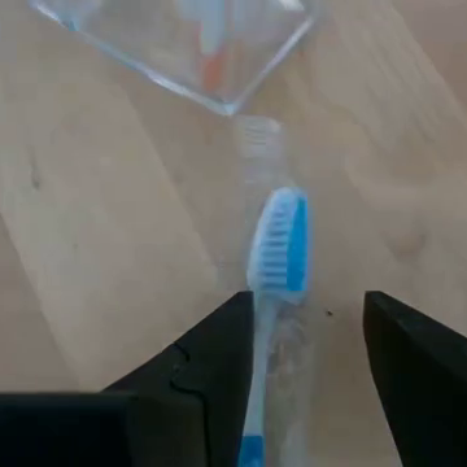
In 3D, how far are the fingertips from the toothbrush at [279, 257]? Roughly 1.5cm
